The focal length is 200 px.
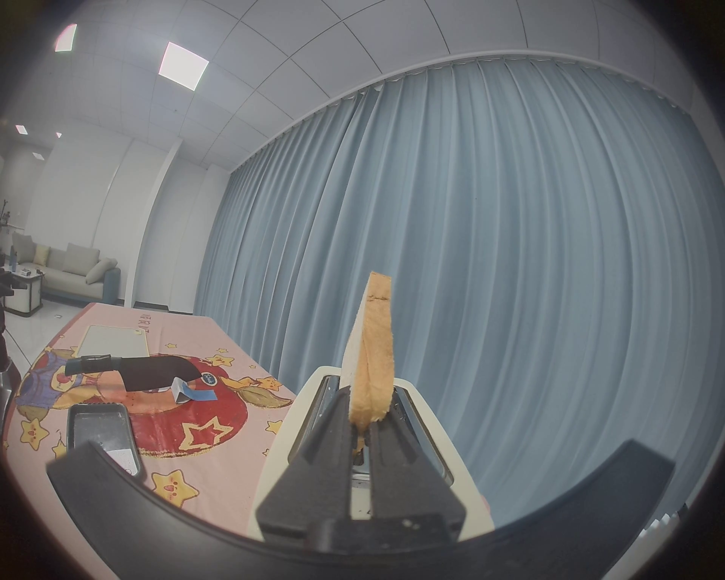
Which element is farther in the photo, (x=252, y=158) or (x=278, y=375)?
(x=252, y=158)

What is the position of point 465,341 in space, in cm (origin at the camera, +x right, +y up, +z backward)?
(38.8, -19.4, -67.1)

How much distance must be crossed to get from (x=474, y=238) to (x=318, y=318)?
856 mm

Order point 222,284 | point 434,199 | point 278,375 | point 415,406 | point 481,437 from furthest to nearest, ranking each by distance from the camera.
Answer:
1. point 222,284
2. point 278,375
3. point 434,199
4. point 481,437
5. point 415,406

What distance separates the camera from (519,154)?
0.611m

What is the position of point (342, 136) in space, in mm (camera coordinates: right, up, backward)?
(-154, 1190, -1273)

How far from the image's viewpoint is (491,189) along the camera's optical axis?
2.246ft

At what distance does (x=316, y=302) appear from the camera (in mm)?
1117

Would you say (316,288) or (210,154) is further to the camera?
(210,154)

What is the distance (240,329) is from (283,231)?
963 mm

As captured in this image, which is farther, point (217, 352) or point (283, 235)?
point (283, 235)

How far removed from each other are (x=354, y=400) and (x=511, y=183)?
0.968 m

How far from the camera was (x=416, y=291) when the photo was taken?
79.7 centimetres

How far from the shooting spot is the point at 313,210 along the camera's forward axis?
123.0 cm

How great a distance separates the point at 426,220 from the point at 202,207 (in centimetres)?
396.4

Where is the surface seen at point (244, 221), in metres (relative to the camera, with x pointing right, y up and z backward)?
(-1.341, 0.783, -1.970)

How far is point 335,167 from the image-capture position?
1.198m

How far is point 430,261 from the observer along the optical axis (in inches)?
30.95

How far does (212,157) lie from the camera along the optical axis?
2.557 metres

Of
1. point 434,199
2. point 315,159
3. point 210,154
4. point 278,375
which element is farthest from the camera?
point 210,154

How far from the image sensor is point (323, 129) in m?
1.499

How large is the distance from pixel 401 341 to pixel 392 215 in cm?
60.4

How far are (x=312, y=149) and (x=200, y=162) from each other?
3120mm
